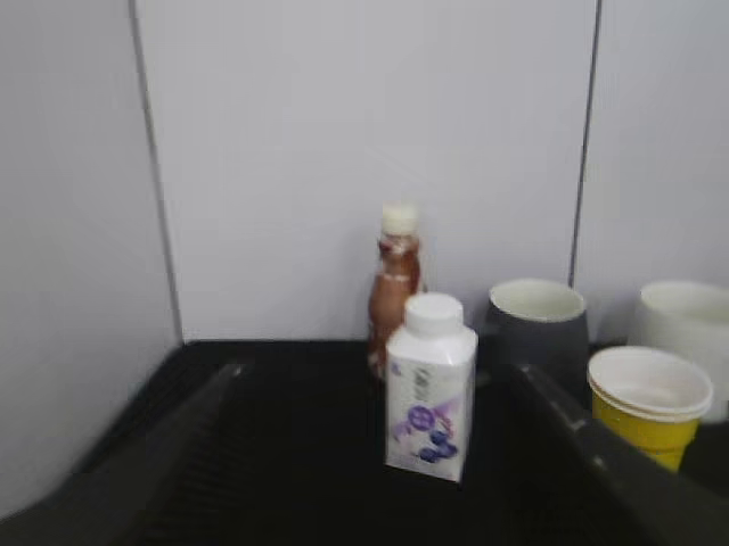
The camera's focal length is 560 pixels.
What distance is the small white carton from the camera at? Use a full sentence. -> The scene depth at the small white carton is 38.6 cm.
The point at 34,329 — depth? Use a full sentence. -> The camera sees the point at 34,329 at a depth of 39.7 cm.
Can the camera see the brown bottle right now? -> Yes.
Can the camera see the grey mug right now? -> Yes.
